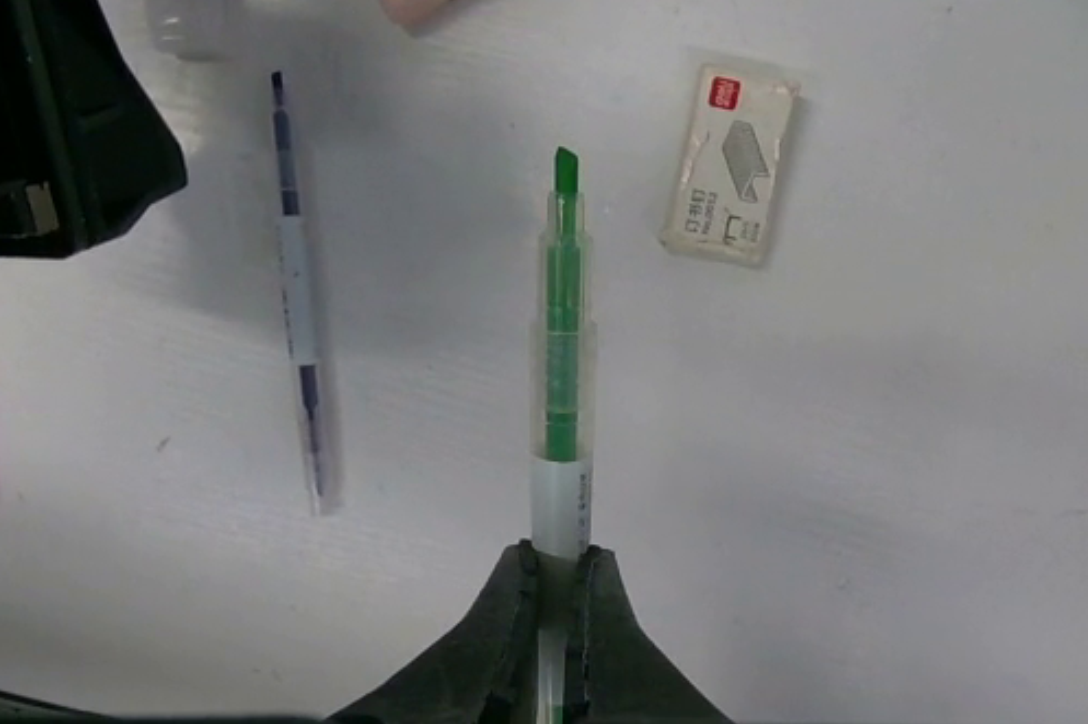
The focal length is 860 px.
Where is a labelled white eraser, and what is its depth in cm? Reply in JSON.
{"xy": [743, 106], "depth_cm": 25.5}
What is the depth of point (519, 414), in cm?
29.1
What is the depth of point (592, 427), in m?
0.291
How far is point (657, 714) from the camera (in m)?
0.078
